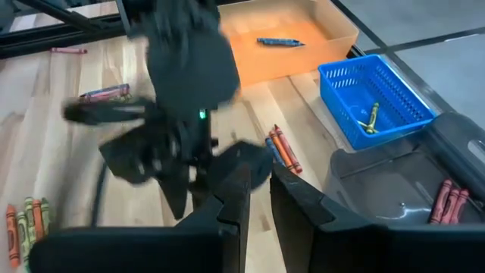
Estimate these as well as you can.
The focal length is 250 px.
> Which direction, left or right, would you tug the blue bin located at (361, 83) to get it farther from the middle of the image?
Right
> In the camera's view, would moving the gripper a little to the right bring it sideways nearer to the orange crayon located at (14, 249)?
No
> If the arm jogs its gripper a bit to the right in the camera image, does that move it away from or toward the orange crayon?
Away from
